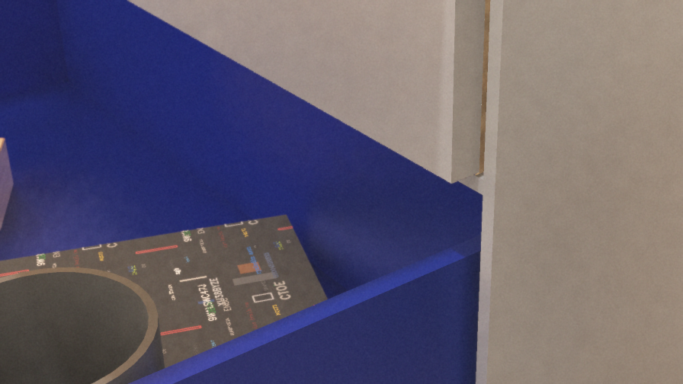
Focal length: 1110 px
Looking through the camera, the surface at (36,225) is about 603 millimeters away.
From the surface at (383,117) to the surface at (256,51) it is 82 millimeters.
The surface at (563,35) has a depth from the camera of 351 millimeters.
